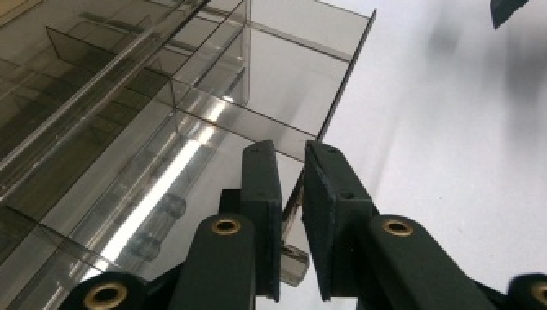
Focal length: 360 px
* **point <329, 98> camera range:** 28cm
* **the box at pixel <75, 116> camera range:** 9cm
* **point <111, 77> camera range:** 10cm
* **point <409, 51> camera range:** 32cm
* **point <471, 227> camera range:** 22cm
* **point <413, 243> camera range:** 7cm
